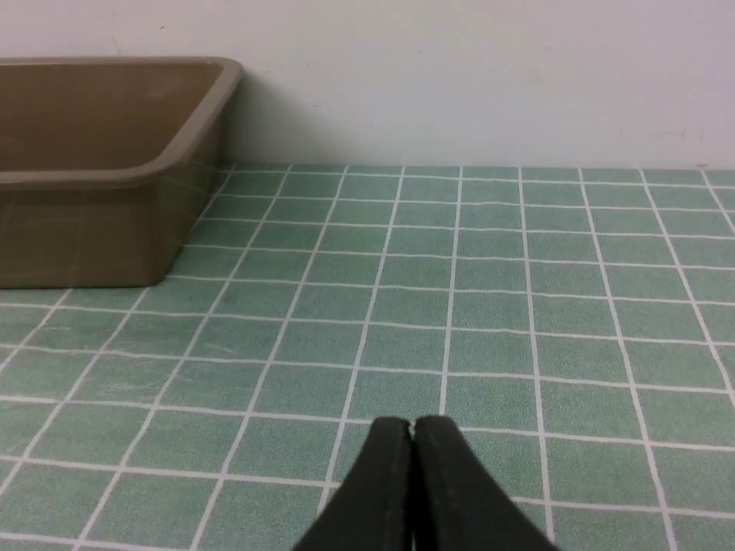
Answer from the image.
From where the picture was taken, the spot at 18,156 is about 58.5 cm away.
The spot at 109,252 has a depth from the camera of 42.9 cm.
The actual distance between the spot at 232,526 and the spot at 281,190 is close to 32.5 cm.
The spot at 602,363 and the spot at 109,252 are 29.7 cm apart.
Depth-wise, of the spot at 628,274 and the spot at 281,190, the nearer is the spot at 628,274.
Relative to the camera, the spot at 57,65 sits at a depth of 55.1 cm.
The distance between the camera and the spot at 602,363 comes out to 37.7 cm.
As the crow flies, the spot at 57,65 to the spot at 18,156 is 8.7 cm.
